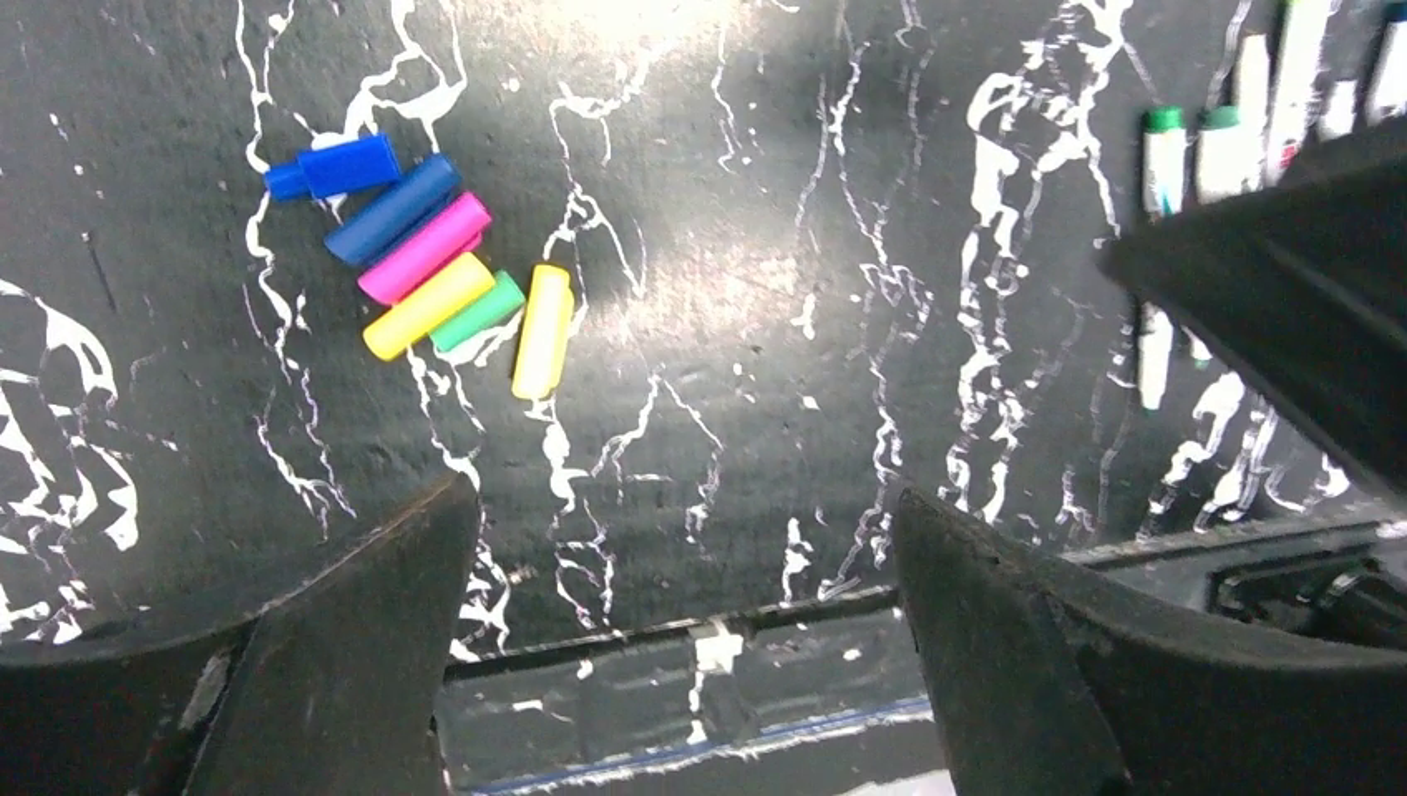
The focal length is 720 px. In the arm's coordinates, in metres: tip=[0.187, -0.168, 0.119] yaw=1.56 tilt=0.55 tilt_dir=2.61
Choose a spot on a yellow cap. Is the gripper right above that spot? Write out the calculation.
Yellow cap: pixel (550, 291)
Where the gripper would land: (597, 340)
Offset right in the picture ≈ -0.014 m
Offset up in the picture ≈ 0.021 m
Picture right, in the arm's axes = (cos(yaw), sin(yaw)) = (cos(1.56), sin(1.56)) = (0.011, 1.000)
Picture up, in the arm's axes = (-sin(yaw), cos(yaw)) = (-1.000, 0.011)
Move = offset right × picture right + offset up × picture up = -0.014 × (0.011, 1.000) + 0.021 × (-1.000, 0.011) = (-0.021, -0.014) m
Target = tip + move = (0.187, -0.168) + (-0.021, -0.014) = (0.166, -0.182) m
Length of the move = √((-0.021)² + (-0.014)²) = 0.025 m
Lined up (within 0.02 m)? 0.025 ≥ 0.02, so no
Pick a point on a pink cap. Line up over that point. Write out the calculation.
Pink cap: pixel (452, 232)
Where the gripper would land: (597, 340)
Offset right in the picture ≈ -0.041 m
Offset up in the picture ≈ 0.041 m
Picture right, in the arm's axes = (cos(yaw), sin(yaw)) = (cos(1.56), sin(1.56)) = (0.011, 1.000)
Picture up, in the arm's axes = (-sin(yaw), cos(yaw)) = (-1.000, 0.011)
Move = offset right × picture right + offset up × picture up = -0.041 × (0.011, 1.000) + 0.041 × (-1.000, 0.011) = (-0.041, -0.041) m
Target = tip + move = (0.187, -0.168) + (-0.041, -0.041) = (0.146, -0.209) m
Length of the move = √((-0.041)² + (-0.041)²) = 0.058 m
Already lined up (within 0.02 m)? 0.058 ≥ 0.02, so no
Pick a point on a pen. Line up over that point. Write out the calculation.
Pen: pixel (1301, 42)
Where the gripper would land: (597, 340)
Offset right in the picture ≈ 0.270 m
Offset up in the picture ≈ 0.095 m
Picture right, in the arm's axes = (cos(yaw), sin(yaw)) = (cos(1.56), sin(1.56)) = (0.011, 1.000)
Picture up, in the arm's axes = (-sin(yaw), cos(yaw)) = (-1.000, 0.011)
Move = offset right × picture right + offset up × picture up = 0.270 × (0.011, 1.000) + 0.095 × (-1.000, 0.011) = (-0.092, 0.271) m
Target = tip + move = (0.187, -0.168) + (-0.092, 0.271) = (0.095, 0.103) m
Length of the move = √((-0.092)² + 0.271²) = 0.286 m
Already lined up (within 0.02 m)? 0.286 ≥ 0.02, so no
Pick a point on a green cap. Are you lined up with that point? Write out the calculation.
Green cap: pixel (1165, 116)
Where the gripper would land: (597, 340)
Offset right in the picture ≈ 0.214 m
Offset up in the picture ≈ 0.069 m
Picture right, in the arm's axes = (cos(yaw), sin(yaw)) = (cos(1.56), sin(1.56)) = (0.011, 1.000)
Picture up, in the arm's axes = (-sin(yaw), cos(yaw)) = (-1.000, 0.011)
Move = offset right × picture right + offset up × picture up = 0.214 × (0.011, 1.000) + 0.069 × (-1.000, 0.011) = (-0.067, 0.215) m
Target = tip + move = (0.187, -0.168) + (-0.067, 0.215) = (0.120, 0.047) m
Length of the move = √((-0.067)² + 0.215²) = 0.225 m
Lined up (within 0.02 m)? 0.225 ≥ 0.02, so no
